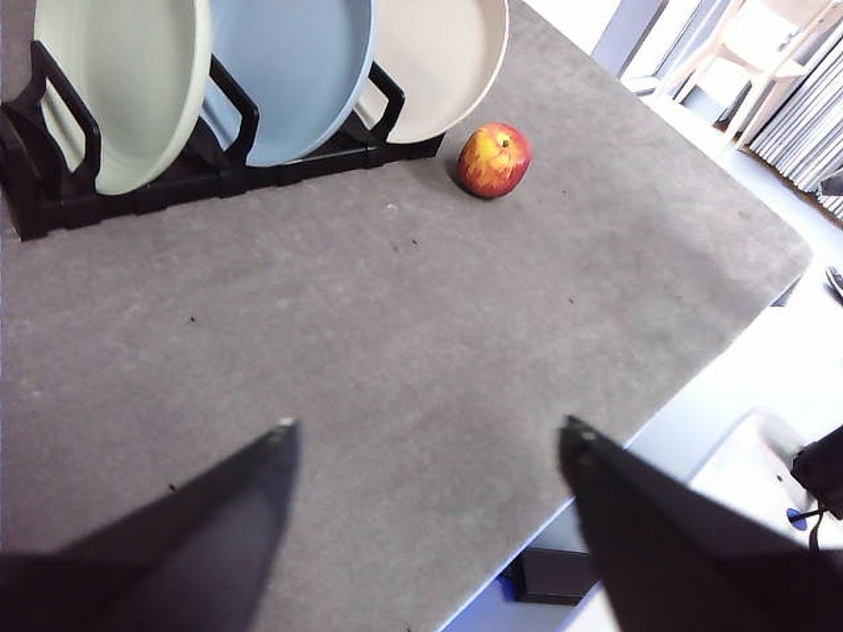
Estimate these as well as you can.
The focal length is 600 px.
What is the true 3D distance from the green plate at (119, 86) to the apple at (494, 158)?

328 mm

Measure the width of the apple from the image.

68 mm

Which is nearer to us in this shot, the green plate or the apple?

the green plate

